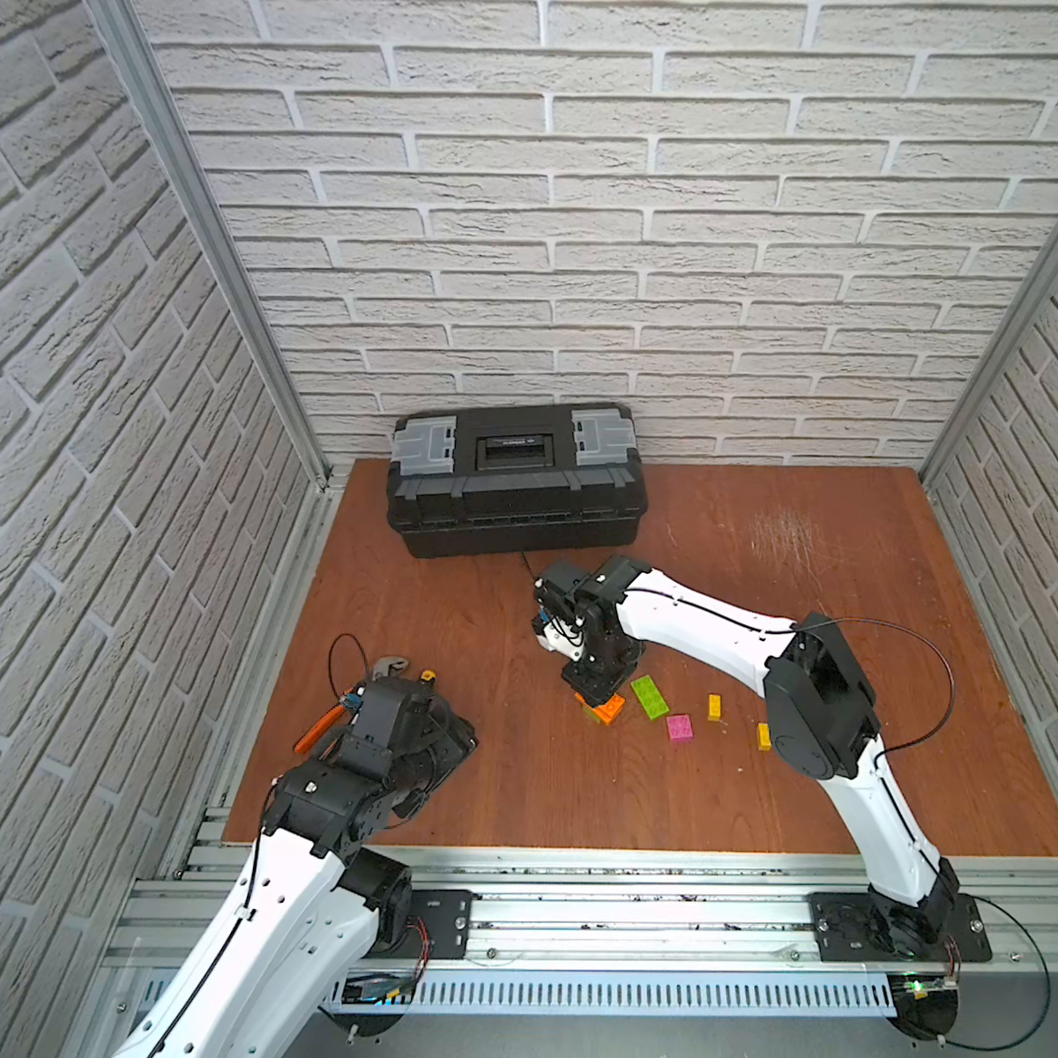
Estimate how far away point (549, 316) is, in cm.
102.4
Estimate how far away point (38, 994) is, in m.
0.645
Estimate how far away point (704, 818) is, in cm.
84.2
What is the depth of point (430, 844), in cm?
81.8
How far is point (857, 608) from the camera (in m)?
1.046
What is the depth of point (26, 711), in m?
0.620
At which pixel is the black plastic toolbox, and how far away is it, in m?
(507, 482), 0.979 m
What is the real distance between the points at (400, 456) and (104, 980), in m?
0.736
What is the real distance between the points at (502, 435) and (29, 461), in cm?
59.2
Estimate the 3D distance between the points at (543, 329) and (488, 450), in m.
0.219
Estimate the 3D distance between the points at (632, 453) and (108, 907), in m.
0.881
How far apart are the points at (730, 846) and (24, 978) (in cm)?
76.0
